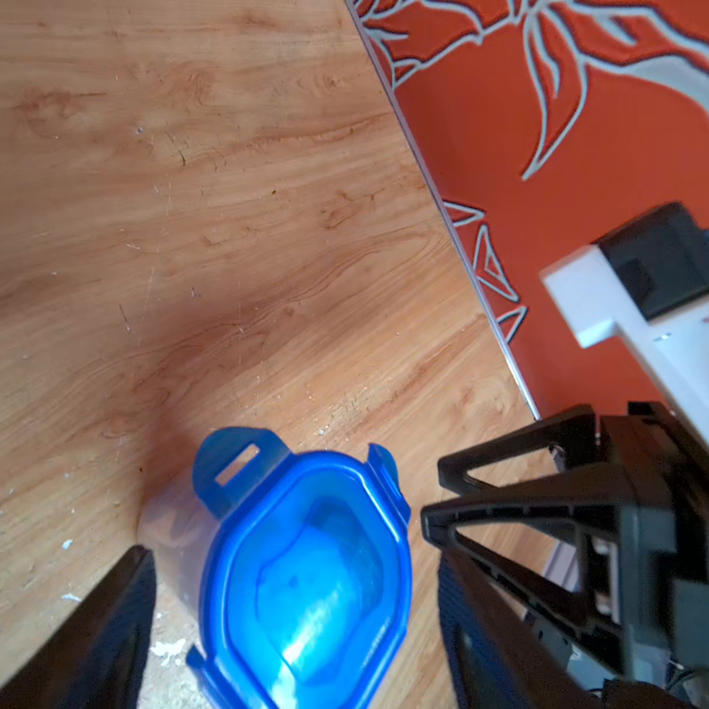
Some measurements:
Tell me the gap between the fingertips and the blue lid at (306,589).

Roughly 62 millimeters.

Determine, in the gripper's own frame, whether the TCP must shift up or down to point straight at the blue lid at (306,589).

Down.

